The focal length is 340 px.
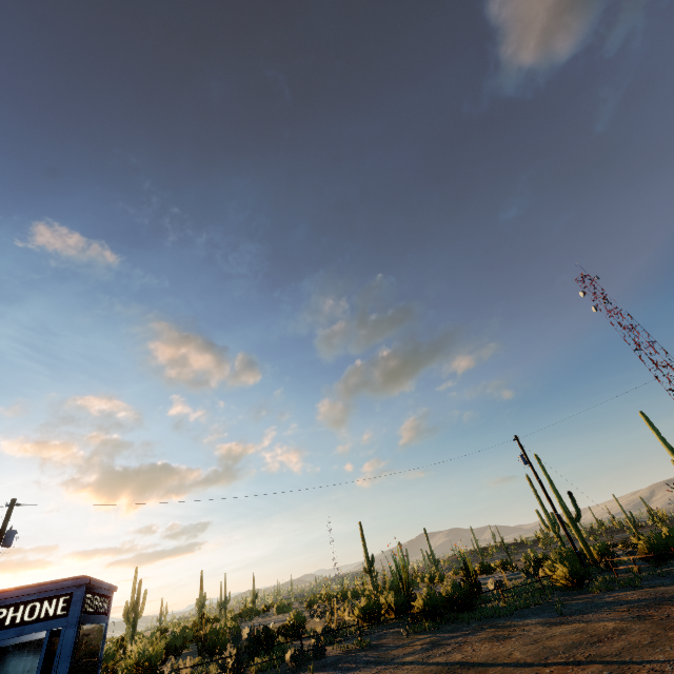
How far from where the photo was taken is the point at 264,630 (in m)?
17.4

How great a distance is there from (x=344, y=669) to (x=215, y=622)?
9007 centimetres

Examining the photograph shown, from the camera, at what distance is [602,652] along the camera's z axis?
7.84 meters

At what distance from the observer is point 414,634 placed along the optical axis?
15.7 metres

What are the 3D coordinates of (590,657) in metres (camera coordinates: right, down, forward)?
(5.78, 7.32, 7.69)

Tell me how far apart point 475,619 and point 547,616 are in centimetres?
381

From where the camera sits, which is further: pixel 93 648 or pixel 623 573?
pixel 623 573

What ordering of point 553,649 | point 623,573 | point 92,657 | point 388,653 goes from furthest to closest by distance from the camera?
1. point 623,573
2. point 388,653
3. point 553,649
4. point 92,657

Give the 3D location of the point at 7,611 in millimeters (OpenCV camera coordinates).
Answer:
(-2510, 2092, 2570)

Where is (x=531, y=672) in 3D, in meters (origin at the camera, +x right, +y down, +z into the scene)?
(4.47, 7.71, 7.75)

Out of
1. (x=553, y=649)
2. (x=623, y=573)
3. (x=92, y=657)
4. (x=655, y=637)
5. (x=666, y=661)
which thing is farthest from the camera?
(x=623, y=573)

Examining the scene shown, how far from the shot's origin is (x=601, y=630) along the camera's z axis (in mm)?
9820

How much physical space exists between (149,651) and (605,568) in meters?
28.1

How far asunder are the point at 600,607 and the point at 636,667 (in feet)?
28.2

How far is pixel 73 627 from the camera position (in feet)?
8.54

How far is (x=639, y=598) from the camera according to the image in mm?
13008

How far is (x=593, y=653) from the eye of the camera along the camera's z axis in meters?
7.88

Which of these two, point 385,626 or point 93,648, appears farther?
point 385,626

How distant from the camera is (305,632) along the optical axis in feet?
74.5

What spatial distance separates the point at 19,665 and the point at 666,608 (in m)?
16.4

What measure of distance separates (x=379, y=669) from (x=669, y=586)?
523 inches

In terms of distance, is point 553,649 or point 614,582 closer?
point 553,649

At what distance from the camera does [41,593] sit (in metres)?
2.67
